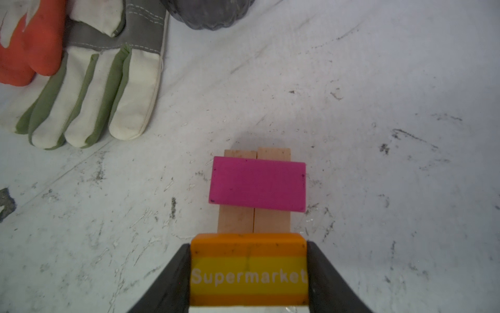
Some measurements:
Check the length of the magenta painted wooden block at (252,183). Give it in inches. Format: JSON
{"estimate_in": 2.3}
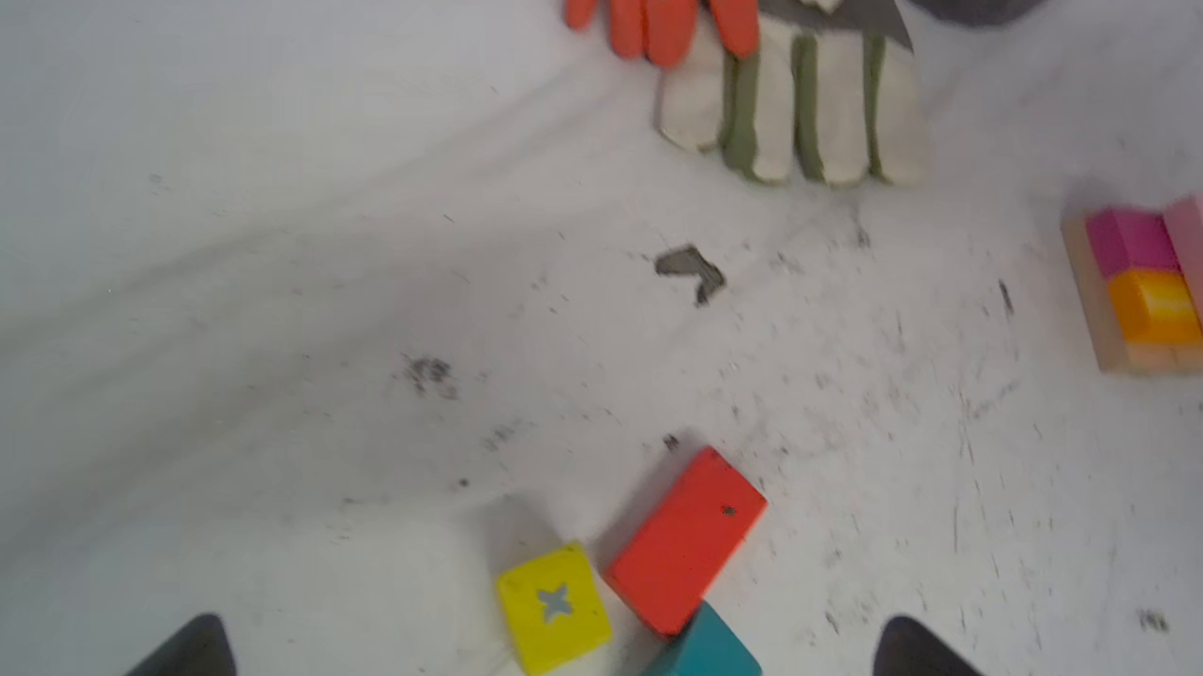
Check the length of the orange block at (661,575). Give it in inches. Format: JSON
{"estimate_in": 2.3}
